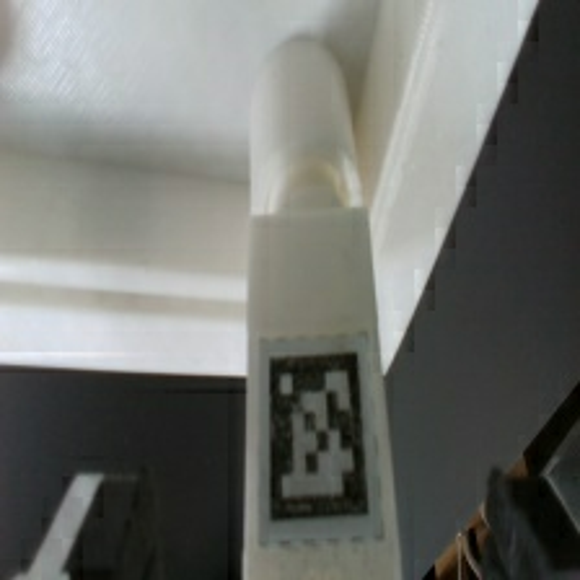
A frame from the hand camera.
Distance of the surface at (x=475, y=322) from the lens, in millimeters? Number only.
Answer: 206
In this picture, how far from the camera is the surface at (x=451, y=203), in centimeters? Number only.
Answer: 12.2
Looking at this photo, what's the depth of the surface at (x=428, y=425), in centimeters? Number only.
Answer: 25.3
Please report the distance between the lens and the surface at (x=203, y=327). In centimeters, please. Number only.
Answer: 13.9
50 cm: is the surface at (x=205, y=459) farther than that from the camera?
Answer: no
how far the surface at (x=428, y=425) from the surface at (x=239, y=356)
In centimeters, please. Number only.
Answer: 15.1
